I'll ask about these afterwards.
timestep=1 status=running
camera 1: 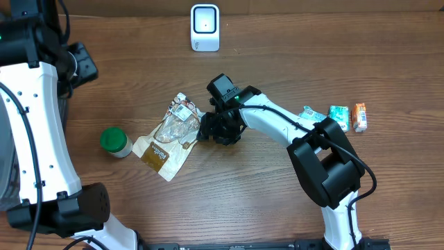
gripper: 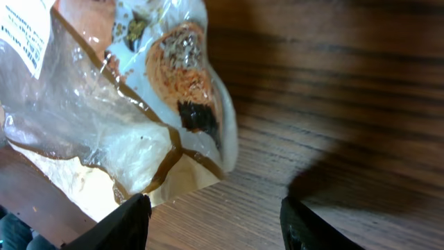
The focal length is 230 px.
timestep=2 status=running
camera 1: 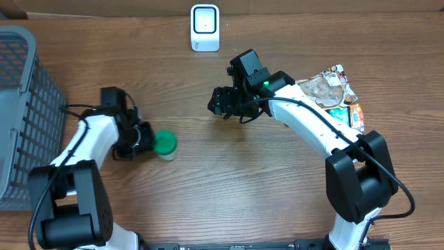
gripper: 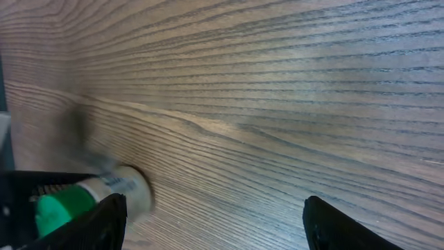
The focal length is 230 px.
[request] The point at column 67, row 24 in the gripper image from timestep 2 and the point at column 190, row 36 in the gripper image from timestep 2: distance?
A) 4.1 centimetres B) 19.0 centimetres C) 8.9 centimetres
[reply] B)
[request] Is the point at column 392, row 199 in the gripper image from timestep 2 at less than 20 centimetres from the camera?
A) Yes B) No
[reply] A)
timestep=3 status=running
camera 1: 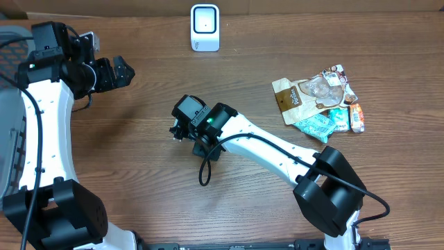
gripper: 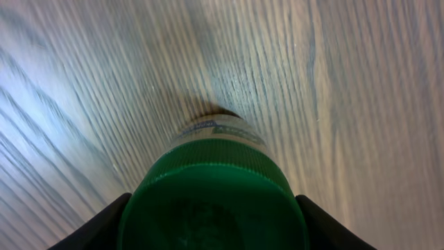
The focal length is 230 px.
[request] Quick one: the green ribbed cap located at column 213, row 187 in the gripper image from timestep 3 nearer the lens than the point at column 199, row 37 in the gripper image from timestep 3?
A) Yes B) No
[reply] A)
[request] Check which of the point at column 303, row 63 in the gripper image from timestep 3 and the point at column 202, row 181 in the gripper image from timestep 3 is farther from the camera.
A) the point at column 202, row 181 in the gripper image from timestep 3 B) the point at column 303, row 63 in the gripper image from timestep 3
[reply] B)
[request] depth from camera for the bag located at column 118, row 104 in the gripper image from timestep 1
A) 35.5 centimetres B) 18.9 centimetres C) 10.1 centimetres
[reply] C)
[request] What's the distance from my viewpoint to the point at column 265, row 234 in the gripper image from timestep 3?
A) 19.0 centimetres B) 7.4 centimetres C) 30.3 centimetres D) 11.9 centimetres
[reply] B)
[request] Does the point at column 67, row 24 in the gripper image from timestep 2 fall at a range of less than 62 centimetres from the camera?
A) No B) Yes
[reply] B)
